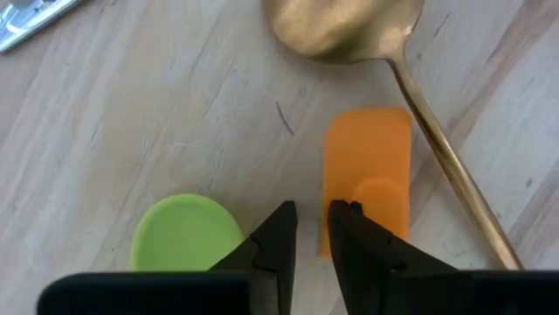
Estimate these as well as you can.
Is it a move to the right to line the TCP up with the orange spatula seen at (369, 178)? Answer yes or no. yes
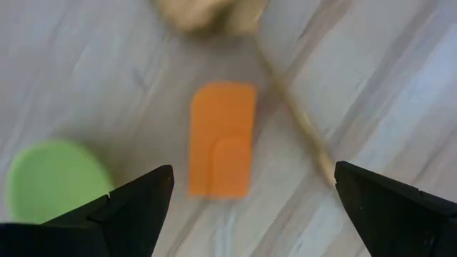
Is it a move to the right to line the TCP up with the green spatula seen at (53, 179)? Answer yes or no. no
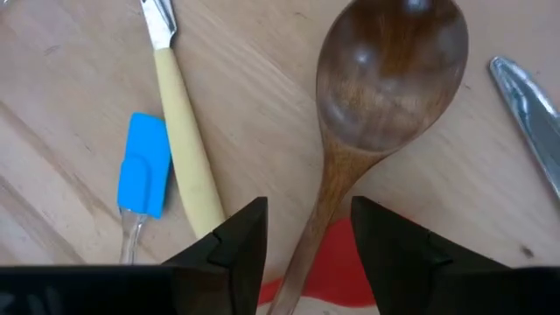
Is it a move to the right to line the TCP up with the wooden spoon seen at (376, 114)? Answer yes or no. yes
